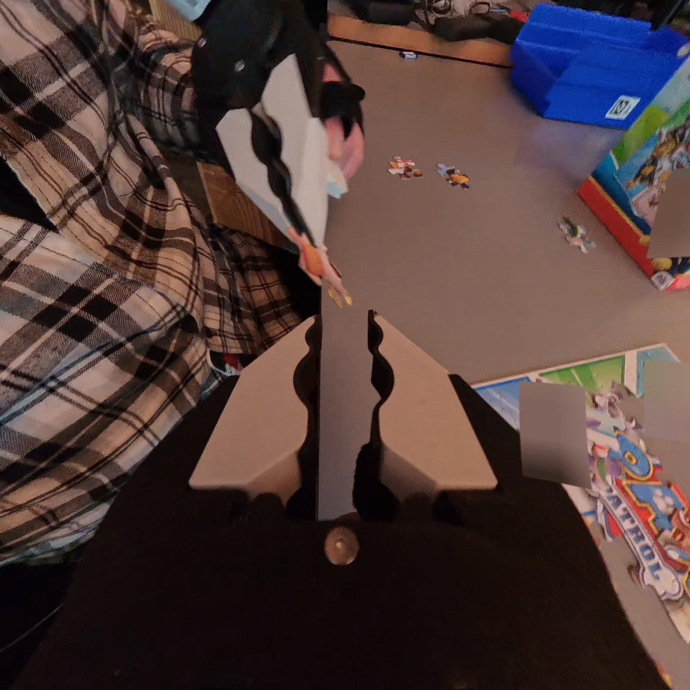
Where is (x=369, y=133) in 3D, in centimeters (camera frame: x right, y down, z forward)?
(3.5, -30.7, 42.0)

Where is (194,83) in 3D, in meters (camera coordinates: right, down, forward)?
(-0.096, -0.168, 0.186)

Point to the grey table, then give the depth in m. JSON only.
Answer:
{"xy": [467, 280], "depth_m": 0.293}

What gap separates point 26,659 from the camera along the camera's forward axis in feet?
0.761

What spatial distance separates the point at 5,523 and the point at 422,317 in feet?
1.020

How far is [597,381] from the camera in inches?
9.83

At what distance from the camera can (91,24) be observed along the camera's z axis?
0.606 ft

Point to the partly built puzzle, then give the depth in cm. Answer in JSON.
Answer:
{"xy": [634, 485], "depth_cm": 20.7}

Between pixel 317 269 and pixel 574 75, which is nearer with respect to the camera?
pixel 317 269

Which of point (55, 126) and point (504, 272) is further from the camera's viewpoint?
point (504, 272)

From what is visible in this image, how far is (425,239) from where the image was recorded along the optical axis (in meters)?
0.317

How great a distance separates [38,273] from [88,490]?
13.7 centimetres

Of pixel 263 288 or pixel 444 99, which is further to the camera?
pixel 444 99

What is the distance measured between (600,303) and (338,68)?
326mm

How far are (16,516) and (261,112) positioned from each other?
28.5cm

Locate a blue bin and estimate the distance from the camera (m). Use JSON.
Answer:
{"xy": [590, 63], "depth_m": 0.455}

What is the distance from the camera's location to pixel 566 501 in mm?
60

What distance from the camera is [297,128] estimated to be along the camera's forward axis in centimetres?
15.6

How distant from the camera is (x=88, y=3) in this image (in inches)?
8.65

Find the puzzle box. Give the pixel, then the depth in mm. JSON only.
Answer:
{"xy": [642, 179], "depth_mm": 331}

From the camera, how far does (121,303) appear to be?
15.3 cm
